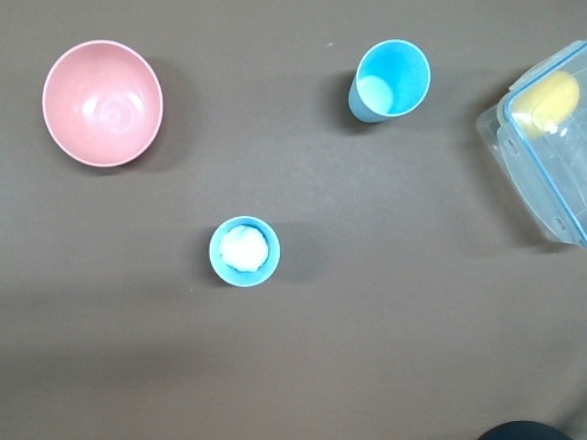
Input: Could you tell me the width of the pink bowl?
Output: 0.134 m
